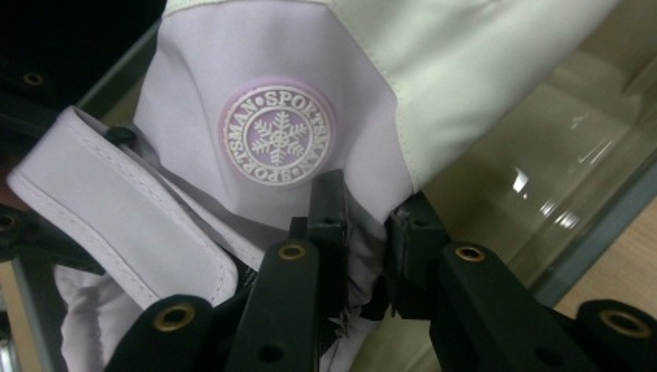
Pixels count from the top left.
How much is the width of the round snowflake badge at x=278, y=135? Use a full sentence. From the image, the width of the round snowflake badge at x=278, y=135 is estimated at 3.0 cm.
